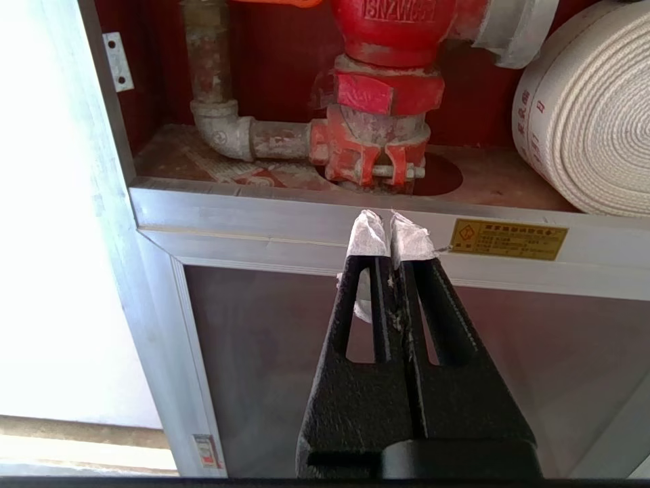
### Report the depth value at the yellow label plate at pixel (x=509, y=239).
0.372 metres.

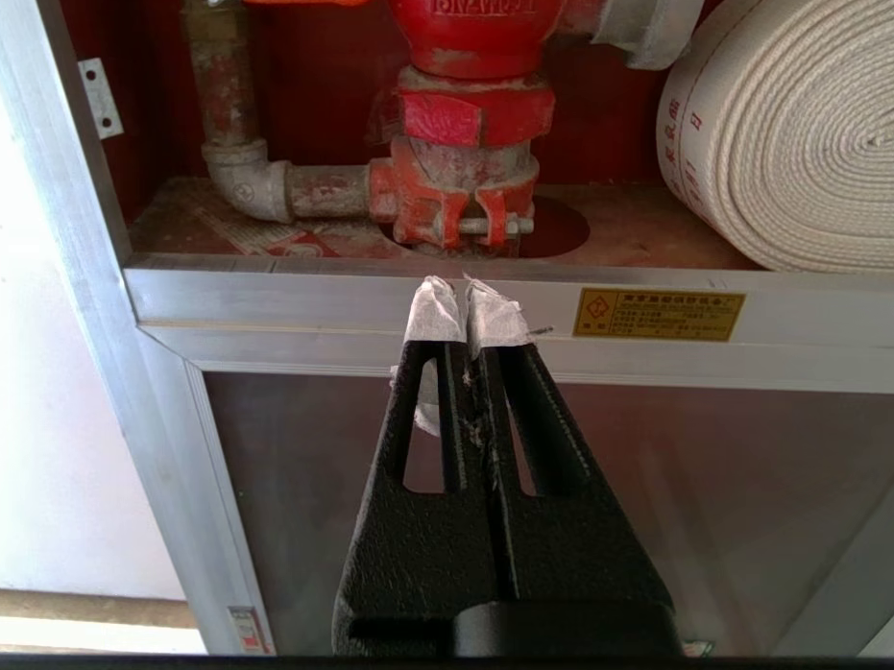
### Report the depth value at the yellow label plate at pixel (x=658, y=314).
0.368 metres.

